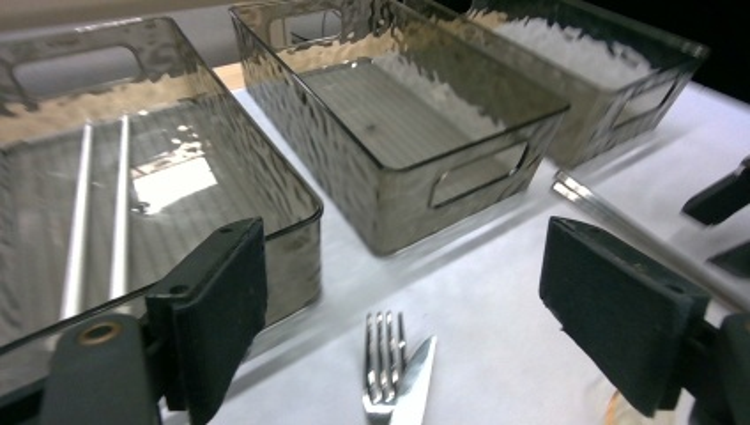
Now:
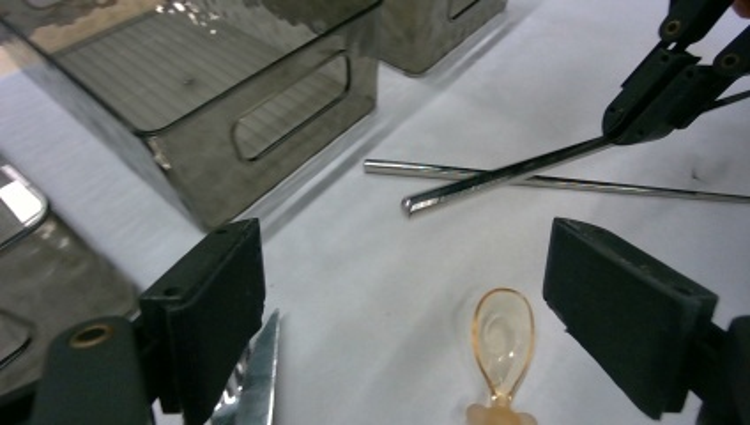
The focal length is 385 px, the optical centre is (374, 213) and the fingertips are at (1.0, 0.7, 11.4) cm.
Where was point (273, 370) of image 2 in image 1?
[424, 385]
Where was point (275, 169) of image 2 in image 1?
[441, 218]
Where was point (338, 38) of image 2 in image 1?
[530, 129]
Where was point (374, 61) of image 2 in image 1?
[543, 152]
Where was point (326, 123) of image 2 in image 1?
[490, 192]
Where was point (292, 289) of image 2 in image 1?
[443, 323]
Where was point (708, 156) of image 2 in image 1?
out of view
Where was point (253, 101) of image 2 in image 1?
[454, 164]
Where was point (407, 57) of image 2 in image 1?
[563, 152]
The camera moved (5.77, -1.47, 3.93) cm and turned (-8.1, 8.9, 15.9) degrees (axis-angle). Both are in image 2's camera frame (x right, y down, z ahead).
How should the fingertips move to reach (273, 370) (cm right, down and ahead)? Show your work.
Same point in image 1: (424, 385)
Lens distortion: small
Without the rotation = (424, 385) rotated by (8.1, -8.9, -15.9) degrees = (399, 311)
Parallax in x = 399 - 273 = 126 px
Pixels from centre = 399 - 374 = 25 px
Depth = (focal length * move right - pixels from centre * move ahead) / parallax = (385 * 5.77 - 25 * 3.93) / 126 = (2221.45 - 98.25) / 126 = 2123.2 / 126 = 16.9 cm
Right of the camera = (x - centre x) * depth / focal length = (273 - 374) * 16.9 / 385 = -4.4 cm
Down from the camera = (y - centre y) * depth / focal length = (370 - 213) * 16.9 / 385 = 6.9 cm
From the fingertips = (right, down, depth) - fingertips = (-4.4, 6.9, 16.9) - (1.0, 0.7, 11.4) = (-5.4, 6.2, 5.5) cm
Between the fingers? no
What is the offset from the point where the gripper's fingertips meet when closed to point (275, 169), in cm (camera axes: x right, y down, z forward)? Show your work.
Same point in image 1: (441, 218)
Lens distortion: small
Without the rotation = (441, 218) rotated by (8.1, -8.9, -15.9) degrees = (373, 154)
Parallax in x = 373 - 275 = 98 px
Pixels from centre = 373 - 374 = -1 px
Depth = (focal length * move right - pixels from centre * move ahead) / parallax = (385 * 5.77 - (-1) * 3.93) / 98 = (2221.45 - (-3.93)) / 98 = 2225.38 / 98 = 22.7 cm
Right of the camera = (x - centre x) * depth / focal length = (275 - 374) * 22.7 / 385 = -5.8 cm
Down from the camera = (y - centre y) * depth / focal length = (169 - 213) * 22.7 / 385 = -2.6 cm
From the fingertips = (right, down, depth) - fingertips = (-5.8, -2.6, 22.7) - (1.0, 0.7, 11.4) = (-6.8, -3.3, 11.3) cm
Between the fingers? no
